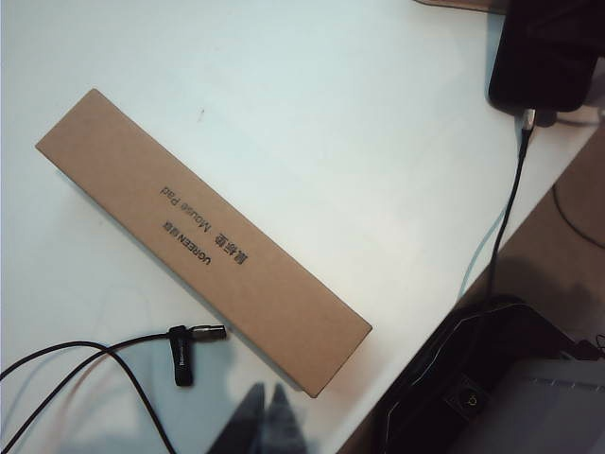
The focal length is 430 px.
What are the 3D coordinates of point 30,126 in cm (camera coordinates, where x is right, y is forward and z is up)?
(-26.9, 41.4, 9.8)

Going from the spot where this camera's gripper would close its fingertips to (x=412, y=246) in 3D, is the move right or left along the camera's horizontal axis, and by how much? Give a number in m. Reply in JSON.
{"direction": "right", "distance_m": 0.102}

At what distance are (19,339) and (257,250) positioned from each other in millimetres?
235

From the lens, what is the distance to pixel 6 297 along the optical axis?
0.384 m

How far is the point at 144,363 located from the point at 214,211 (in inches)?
6.04

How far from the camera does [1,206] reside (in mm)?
399

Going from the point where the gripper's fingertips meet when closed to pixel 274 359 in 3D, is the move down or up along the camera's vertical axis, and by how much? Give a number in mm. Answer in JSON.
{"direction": "down", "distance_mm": 57}

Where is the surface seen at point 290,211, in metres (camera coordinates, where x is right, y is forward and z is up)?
(-0.019, 0.398, 0.016)

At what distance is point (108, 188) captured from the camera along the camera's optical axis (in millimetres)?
334

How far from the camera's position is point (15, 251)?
0.392m

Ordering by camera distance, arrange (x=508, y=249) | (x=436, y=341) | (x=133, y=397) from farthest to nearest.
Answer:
(x=508, y=249), (x=436, y=341), (x=133, y=397)

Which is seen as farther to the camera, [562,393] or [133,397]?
[562,393]

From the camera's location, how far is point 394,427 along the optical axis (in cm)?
98.1

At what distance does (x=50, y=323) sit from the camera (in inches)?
14.94

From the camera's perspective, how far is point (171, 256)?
12.75 inches

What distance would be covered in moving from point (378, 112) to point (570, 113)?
18.4cm

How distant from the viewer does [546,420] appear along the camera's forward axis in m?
0.669

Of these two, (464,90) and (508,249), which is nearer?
(464,90)

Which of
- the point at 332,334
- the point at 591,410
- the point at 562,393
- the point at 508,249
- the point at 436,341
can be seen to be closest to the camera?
the point at 332,334

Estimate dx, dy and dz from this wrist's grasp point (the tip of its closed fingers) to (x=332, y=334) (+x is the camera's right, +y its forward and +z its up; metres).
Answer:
(0.025, 0.217, -0.039)

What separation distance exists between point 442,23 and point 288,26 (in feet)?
0.507

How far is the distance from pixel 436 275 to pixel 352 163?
0.424 ft

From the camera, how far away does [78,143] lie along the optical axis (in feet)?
1.118

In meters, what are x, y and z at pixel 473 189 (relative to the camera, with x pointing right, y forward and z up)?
(0.151, 0.400, 0.036)

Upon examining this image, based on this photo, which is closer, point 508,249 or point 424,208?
point 424,208

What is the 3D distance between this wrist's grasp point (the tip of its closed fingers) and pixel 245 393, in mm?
296

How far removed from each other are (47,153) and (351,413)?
32.4cm
